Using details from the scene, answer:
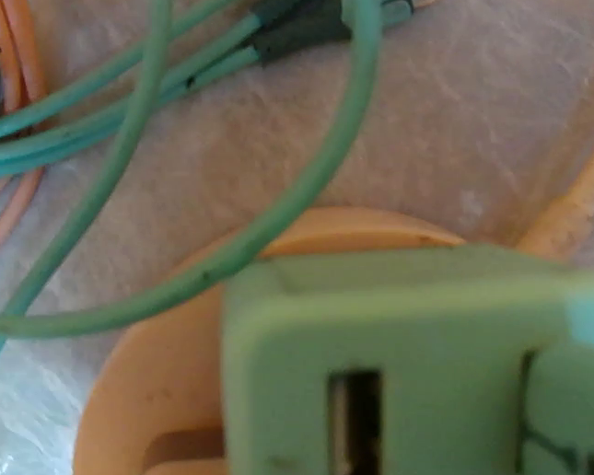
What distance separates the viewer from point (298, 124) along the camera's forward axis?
12.1 cm

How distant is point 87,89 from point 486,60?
3.18 inches

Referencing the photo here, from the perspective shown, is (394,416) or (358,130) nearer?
(394,416)

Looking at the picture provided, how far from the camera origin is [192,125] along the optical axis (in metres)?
0.119

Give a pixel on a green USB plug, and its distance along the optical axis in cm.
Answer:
(421, 403), 5.4 cm

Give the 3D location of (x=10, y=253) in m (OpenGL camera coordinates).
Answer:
(-0.060, -0.004, -0.120)

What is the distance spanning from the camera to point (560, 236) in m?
0.125

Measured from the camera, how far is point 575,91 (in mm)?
124

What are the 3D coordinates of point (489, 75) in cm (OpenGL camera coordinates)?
(4.1, 3.3, -12.2)

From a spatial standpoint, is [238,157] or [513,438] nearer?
[513,438]

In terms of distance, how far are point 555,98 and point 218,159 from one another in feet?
0.242

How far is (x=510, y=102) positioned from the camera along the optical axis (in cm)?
12.4

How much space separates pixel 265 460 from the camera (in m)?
0.054

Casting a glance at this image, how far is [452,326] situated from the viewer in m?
0.054

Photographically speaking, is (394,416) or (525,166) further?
(525,166)

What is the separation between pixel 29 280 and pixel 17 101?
0.037 metres

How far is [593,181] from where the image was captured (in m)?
0.127

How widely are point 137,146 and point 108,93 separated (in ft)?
0.040
